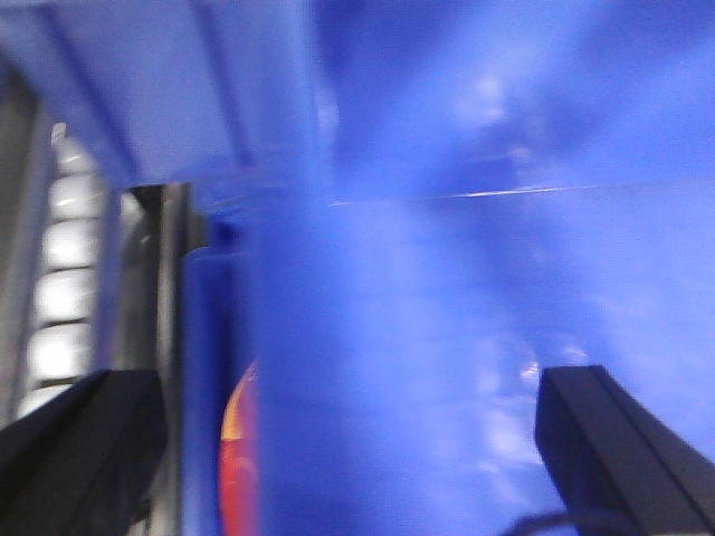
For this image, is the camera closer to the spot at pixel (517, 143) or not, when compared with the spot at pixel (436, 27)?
No
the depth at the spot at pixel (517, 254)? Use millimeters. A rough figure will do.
320 millimetres
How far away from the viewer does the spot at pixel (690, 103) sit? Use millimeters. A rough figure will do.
281 millimetres
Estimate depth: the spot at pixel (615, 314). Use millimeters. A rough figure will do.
307 millimetres
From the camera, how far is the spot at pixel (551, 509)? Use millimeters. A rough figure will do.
270 millimetres
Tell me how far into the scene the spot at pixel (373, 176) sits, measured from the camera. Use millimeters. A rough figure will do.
314 millimetres
